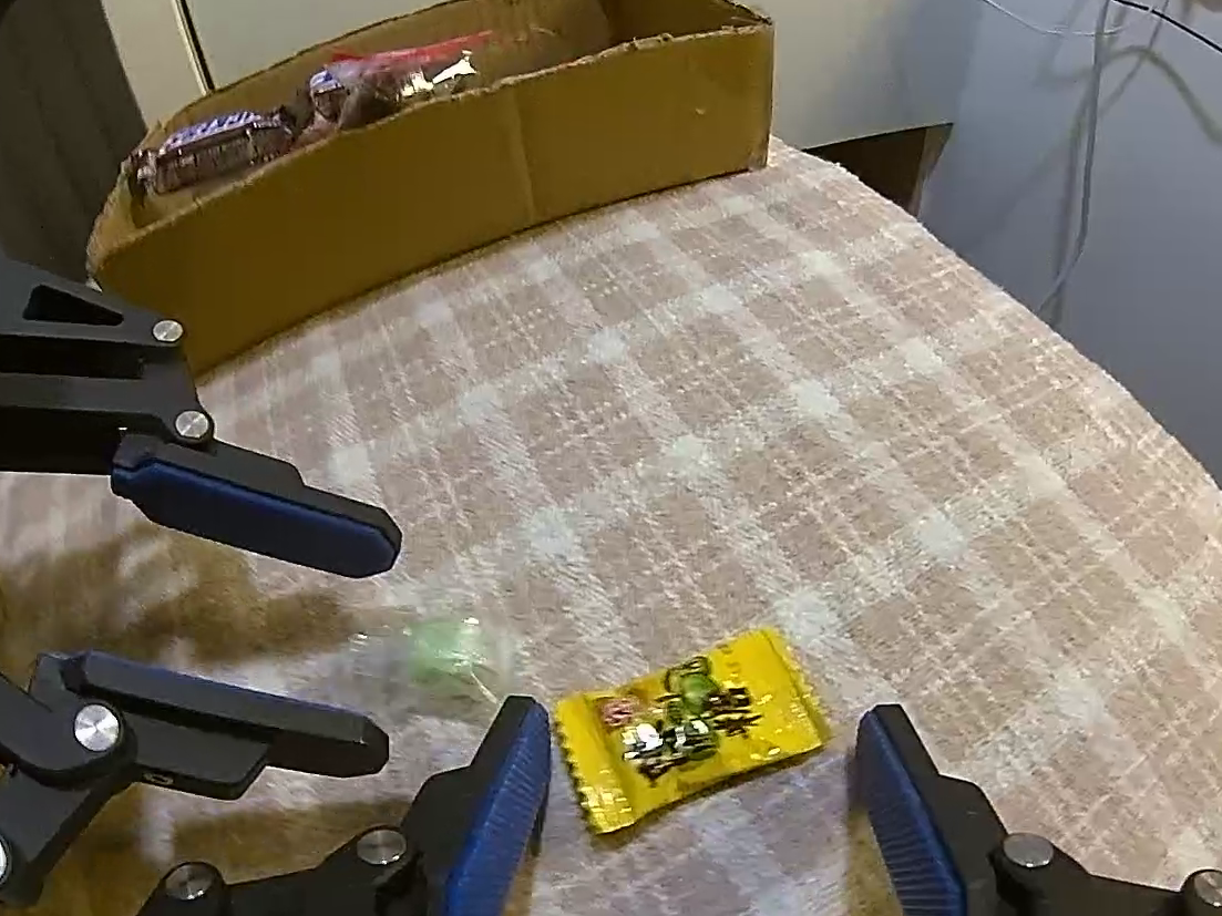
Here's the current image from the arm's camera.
camera range to the yellow snack (millimetres) ... 122
estimated depth of the cardboard box (millimetres) ... 187
Distance (the yellow snack at (657, 740), the cardboard box at (626, 84)) (millimetres) ... 198
